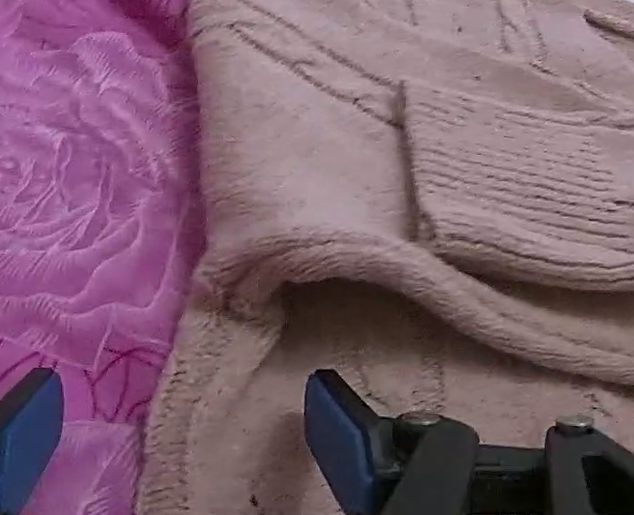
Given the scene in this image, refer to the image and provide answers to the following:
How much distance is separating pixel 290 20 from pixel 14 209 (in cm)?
11.9

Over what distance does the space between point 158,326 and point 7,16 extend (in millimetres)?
149

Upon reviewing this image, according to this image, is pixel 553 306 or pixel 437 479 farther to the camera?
pixel 553 306

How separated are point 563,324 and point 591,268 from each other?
1.9 centimetres

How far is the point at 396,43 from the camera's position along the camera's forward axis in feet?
0.849

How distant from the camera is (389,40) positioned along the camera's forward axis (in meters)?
0.259

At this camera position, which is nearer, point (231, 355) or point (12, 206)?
point (231, 355)

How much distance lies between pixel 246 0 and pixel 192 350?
0.134 metres

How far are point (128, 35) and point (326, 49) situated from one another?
7.5 cm

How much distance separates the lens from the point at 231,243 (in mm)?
177

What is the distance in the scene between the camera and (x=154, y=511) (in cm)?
15.5

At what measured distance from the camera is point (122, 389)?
17.7 cm

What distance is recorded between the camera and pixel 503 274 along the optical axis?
0.675 feet

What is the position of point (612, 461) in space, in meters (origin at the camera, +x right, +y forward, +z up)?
(0.044, 0.093, -0.029)

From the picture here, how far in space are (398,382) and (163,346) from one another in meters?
0.065

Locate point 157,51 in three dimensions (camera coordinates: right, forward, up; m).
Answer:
(-0.058, 0.248, 0.077)

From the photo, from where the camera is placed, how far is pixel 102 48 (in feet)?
0.791

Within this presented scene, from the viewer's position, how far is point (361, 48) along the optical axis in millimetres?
249

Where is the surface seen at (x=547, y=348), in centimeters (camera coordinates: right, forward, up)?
(6.9, 20.0, -2.7)

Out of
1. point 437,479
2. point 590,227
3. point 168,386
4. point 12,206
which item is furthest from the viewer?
point 590,227

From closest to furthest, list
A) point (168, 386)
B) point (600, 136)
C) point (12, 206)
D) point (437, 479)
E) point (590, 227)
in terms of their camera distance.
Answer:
1. point (437, 479)
2. point (168, 386)
3. point (12, 206)
4. point (590, 227)
5. point (600, 136)

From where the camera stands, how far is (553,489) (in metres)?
0.086

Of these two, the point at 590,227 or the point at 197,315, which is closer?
the point at 197,315
